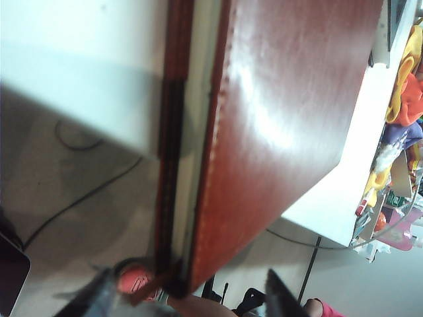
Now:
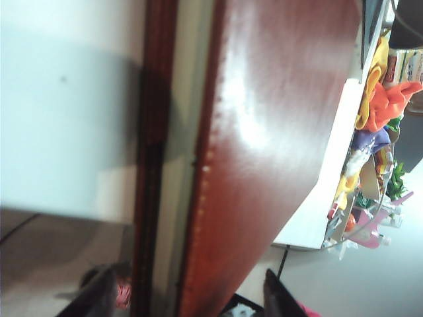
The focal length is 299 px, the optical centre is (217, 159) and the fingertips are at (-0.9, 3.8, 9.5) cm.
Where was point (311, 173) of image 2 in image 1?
[328, 154]
